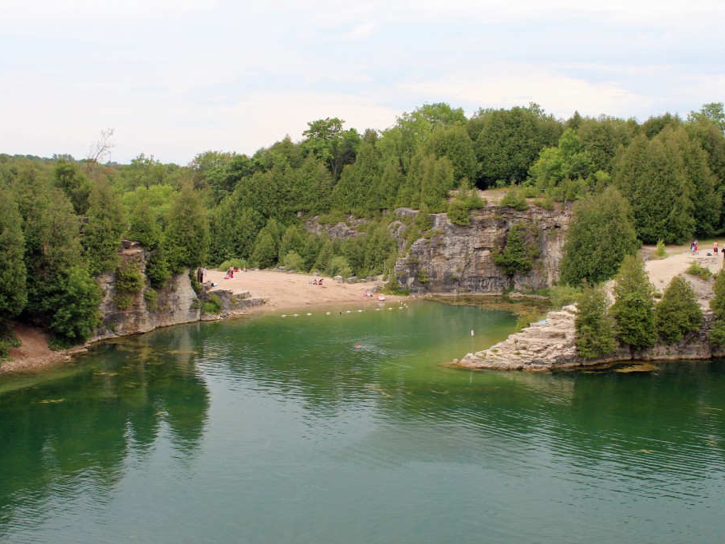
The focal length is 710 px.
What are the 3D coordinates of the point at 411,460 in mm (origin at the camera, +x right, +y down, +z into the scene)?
(2181, 8326, 31178)

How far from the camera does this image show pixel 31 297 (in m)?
47.9

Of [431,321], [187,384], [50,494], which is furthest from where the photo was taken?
[431,321]

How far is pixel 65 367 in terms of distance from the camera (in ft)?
152

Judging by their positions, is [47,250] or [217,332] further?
[217,332]

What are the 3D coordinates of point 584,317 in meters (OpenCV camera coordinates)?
(14.65, 3.03, 46.73)

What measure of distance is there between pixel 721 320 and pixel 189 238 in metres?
42.6

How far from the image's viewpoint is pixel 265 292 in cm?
7678

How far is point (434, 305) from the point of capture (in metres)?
76.6

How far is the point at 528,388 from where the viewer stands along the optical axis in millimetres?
42341

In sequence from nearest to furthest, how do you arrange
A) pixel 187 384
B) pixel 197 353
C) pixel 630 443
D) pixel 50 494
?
pixel 50 494 < pixel 630 443 < pixel 187 384 < pixel 197 353

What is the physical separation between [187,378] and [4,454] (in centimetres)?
1401

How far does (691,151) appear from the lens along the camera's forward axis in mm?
71471

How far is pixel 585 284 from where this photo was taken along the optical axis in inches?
2340

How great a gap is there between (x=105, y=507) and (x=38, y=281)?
25.7 metres

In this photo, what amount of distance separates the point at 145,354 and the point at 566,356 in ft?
96.5

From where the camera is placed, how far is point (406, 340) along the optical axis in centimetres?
5632

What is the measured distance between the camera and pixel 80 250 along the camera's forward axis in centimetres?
5079

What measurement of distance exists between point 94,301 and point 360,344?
19.8m

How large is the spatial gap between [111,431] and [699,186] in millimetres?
60758

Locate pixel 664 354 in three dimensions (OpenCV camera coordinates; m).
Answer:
(21.02, 5.74, 49.19)

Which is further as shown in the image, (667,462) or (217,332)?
(217,332)

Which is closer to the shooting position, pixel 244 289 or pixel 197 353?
pixel 197 353
